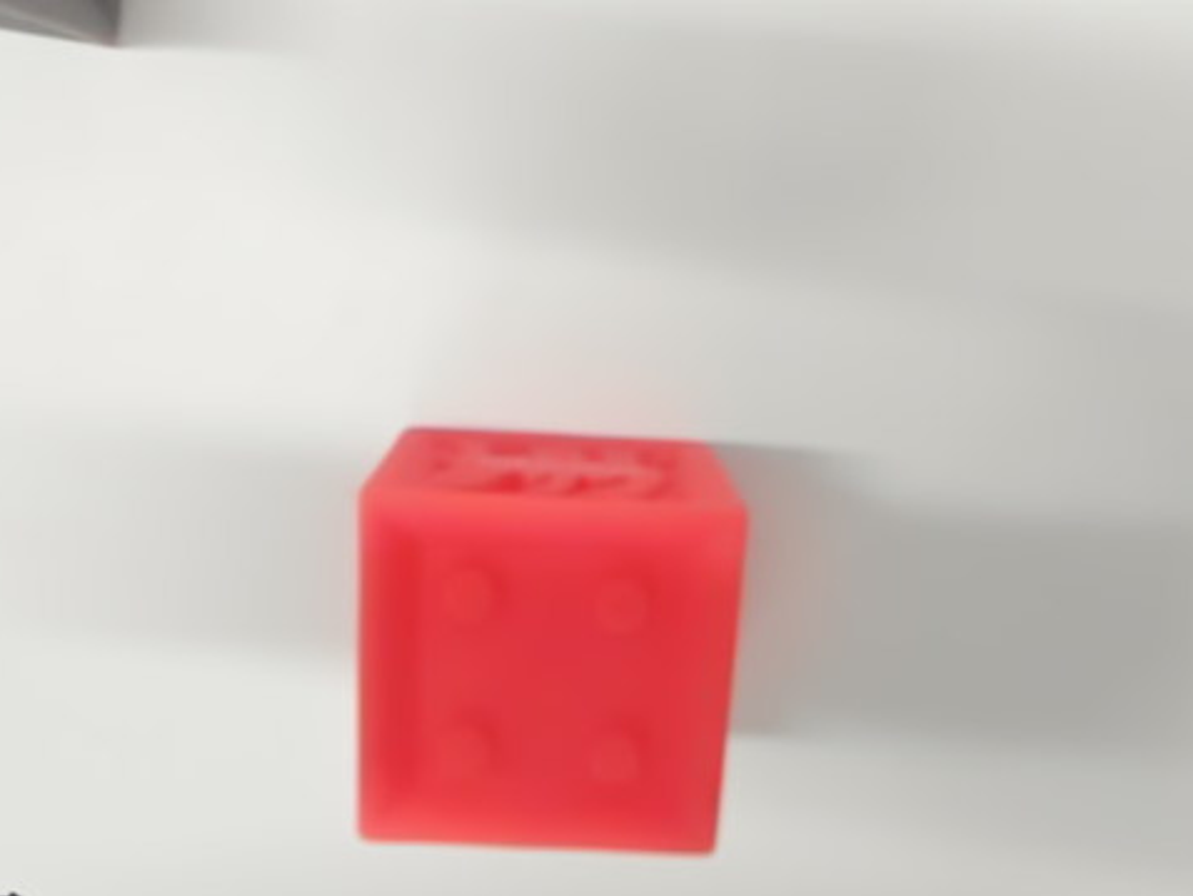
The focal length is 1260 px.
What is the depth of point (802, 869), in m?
0.244
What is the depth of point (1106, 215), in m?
0.209
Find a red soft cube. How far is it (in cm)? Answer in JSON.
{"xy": [550, 575], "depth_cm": 17.6}
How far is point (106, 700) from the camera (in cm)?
23.5
